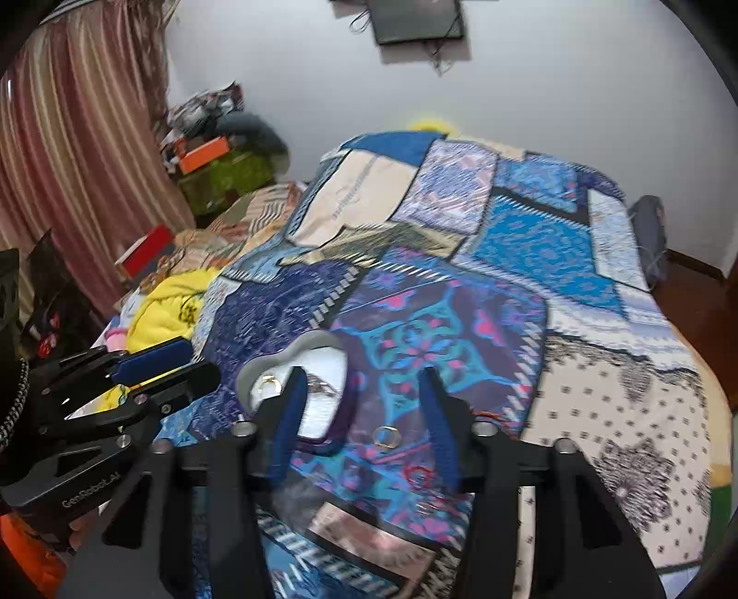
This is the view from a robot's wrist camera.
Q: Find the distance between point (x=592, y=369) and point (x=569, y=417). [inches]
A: approx. 1.9 inches
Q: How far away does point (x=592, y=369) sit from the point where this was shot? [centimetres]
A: approx. 17.9 centimetres
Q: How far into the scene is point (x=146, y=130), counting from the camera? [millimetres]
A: approx. 1150 millimetres
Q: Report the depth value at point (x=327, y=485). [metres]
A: approx. 0.176 metres
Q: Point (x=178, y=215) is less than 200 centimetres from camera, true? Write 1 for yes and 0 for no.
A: 1
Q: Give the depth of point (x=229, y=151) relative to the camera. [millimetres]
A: approx. 1268 millimetres
